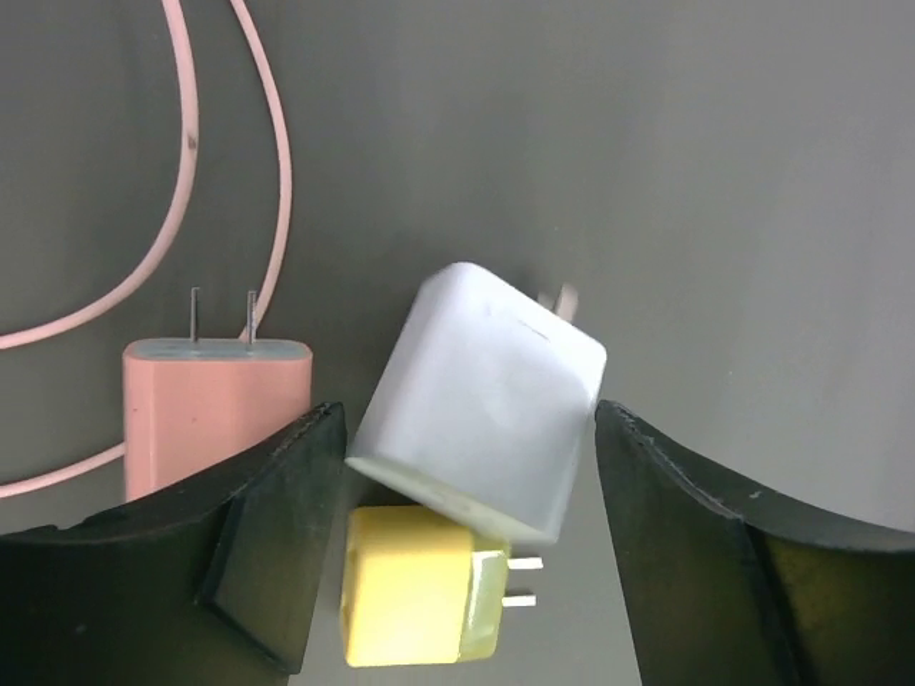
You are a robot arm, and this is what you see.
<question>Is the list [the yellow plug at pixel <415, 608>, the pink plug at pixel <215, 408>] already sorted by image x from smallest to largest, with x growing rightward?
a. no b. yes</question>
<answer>a</answer>
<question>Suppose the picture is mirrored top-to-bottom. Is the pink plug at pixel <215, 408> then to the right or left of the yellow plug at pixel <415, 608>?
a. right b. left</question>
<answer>b</answer>
